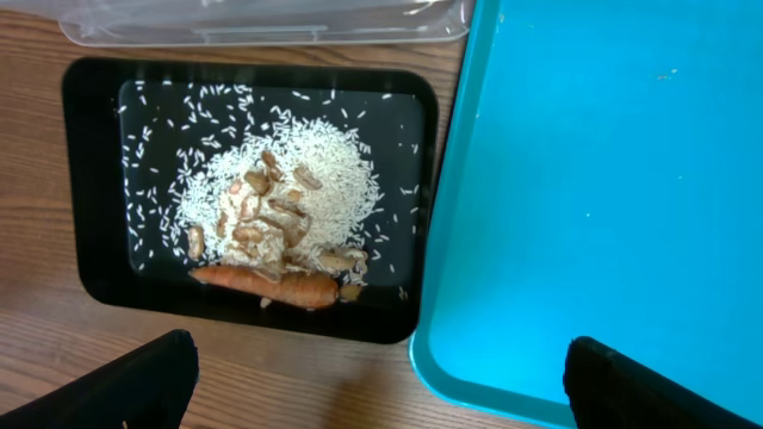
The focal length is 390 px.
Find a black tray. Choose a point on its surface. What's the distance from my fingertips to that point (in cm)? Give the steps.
Where the fingertips would meet: pixel (379, 352), depth ≈ 9.5 cm
Black tray: pixel (377, 319), depth ≈ 30.7 cm
Forward = object depth - fingertip depth = 30.7 - 9.5 = 21.2 cm
Right of the fingertips ≈ -0.4 cm
Down from the fingertips ≈ 4.9 cm
Total distance = sqrt(forward^2 + right^2 + down^2) = sqrt(21.2^2 + (-0.4)^2 + 4.9^2) = 21.8 cm
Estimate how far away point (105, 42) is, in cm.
30.0
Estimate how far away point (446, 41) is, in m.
0.268
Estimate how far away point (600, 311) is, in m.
0.286
